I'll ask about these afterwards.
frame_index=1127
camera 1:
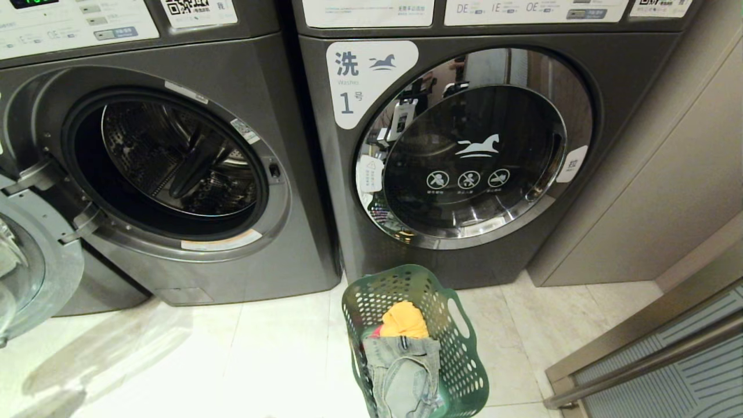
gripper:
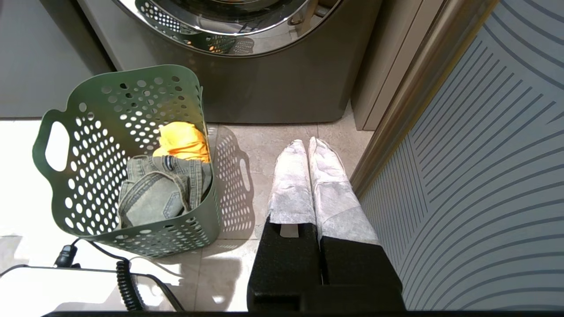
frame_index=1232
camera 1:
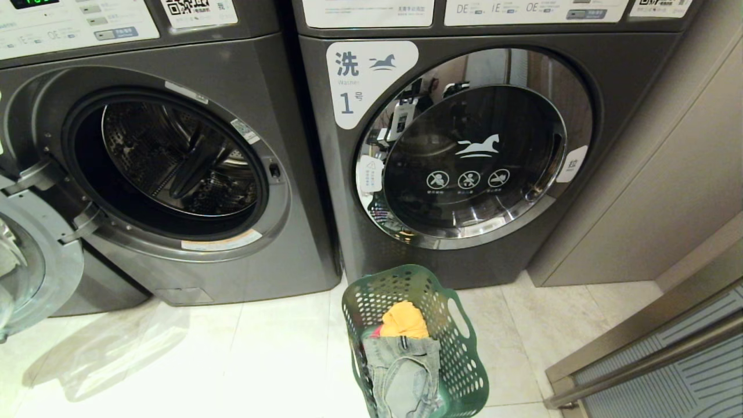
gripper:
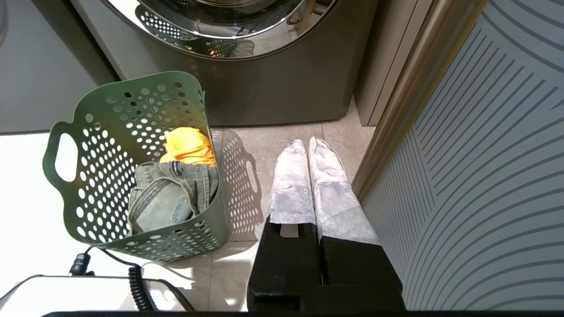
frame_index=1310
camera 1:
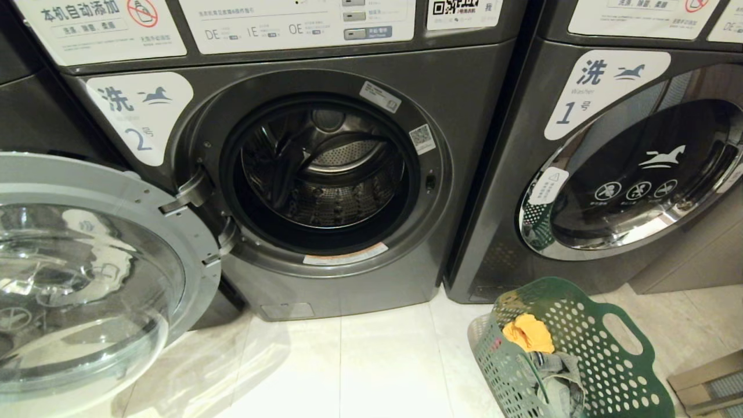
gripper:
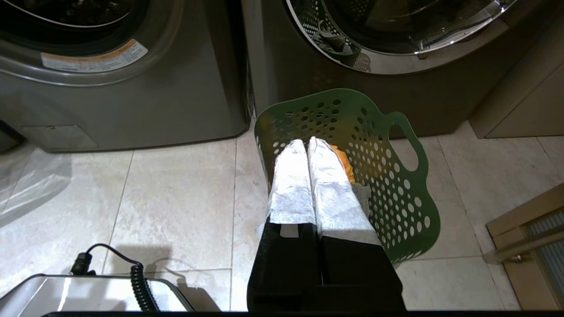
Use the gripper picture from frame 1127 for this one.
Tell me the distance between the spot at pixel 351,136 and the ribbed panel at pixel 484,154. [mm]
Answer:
689
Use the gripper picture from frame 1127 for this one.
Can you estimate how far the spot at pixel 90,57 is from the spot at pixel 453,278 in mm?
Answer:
936
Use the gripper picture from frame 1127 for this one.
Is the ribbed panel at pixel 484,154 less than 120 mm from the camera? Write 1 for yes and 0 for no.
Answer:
0
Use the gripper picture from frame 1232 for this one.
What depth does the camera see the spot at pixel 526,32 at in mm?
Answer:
221
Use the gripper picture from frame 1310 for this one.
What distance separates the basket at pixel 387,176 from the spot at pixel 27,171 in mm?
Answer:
1057
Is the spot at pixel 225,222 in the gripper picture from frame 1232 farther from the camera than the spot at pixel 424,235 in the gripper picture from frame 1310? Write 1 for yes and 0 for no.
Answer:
1
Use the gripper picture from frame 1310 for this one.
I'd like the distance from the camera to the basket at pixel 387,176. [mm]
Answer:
615
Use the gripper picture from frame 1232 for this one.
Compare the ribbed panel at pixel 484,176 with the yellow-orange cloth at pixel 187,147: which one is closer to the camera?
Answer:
ribbed panel
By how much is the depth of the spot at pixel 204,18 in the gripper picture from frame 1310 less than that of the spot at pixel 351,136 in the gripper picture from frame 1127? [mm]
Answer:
375
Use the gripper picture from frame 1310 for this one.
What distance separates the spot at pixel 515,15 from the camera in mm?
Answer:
560
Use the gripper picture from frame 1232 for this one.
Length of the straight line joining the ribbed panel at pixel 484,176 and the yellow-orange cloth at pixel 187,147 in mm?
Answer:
669
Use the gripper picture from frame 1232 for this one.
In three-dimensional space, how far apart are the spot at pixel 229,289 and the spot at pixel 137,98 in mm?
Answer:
520
